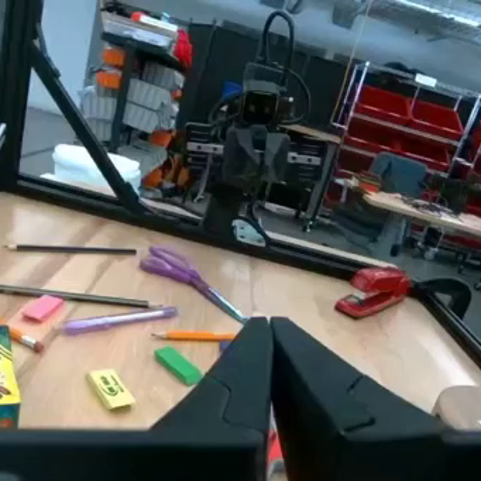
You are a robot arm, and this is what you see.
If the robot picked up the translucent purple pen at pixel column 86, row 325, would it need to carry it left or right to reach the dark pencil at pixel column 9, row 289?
Left.
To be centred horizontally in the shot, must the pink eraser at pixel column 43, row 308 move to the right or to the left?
Right.
